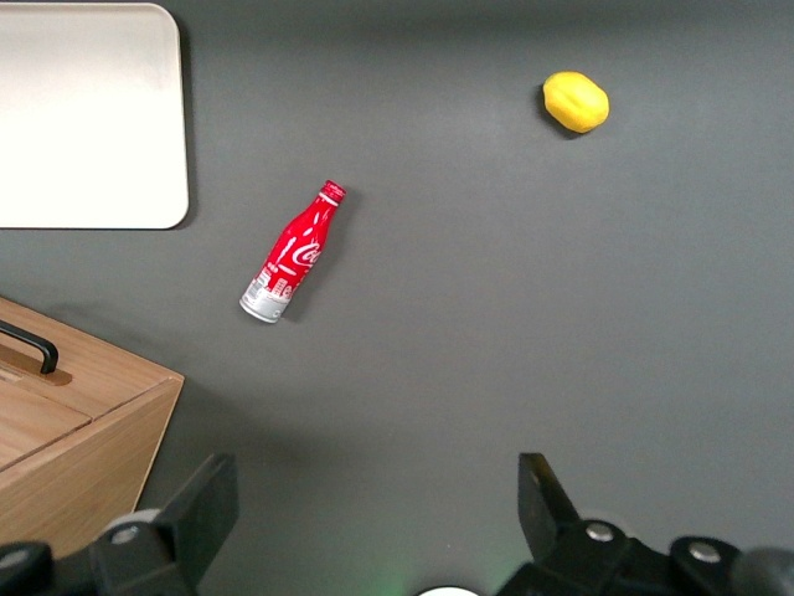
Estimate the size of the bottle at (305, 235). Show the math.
Physical size: about 18.4 cm
Edge pixels: (255, 315), (337, 185)
Size in pixels = sqrt((337 - 255)^2 + (315 - 185)^2) = 154 px
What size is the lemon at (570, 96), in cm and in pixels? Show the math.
Physical size: about 8.0 cm
Edge pixels: (549, 78), (601, 123)
Size in pixels = sqrt((601 - 549)^2 + (123 - 78)^2) = 69 px
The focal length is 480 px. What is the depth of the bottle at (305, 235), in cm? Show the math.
Depth = focal length * physical size / size in pixels = 480 * 18.4 / 154 = 57.4 cm
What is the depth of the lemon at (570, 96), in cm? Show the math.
Depth = focal length * physical size / size in pixels = 480 * 8.0 / 69 = 55.7 cm
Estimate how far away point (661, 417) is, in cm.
64.0
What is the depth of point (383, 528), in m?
0.665
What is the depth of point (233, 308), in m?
0.629
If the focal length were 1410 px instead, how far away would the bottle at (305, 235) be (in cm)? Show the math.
Depth = focal length * physical size / size in pixels = 1410 * 18.4 / 154 = 168.5 cm
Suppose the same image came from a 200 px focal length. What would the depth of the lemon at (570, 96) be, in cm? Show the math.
Depth = focal length * physical size / size in pixels = 200 * 8.0 / 69 = 23.2 cm
